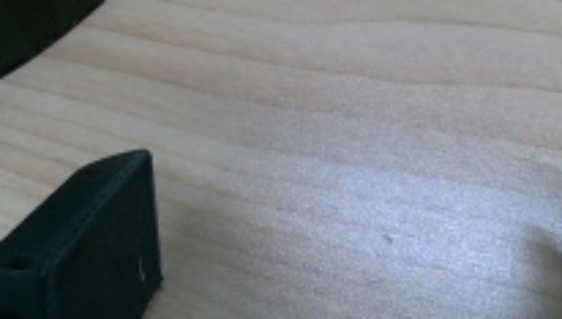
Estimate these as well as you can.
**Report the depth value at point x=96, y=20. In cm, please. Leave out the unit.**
13.3

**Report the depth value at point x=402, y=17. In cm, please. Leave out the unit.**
13.0

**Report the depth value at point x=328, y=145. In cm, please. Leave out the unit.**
11.5

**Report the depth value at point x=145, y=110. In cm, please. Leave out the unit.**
12.1

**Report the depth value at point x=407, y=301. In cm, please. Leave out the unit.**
10.0

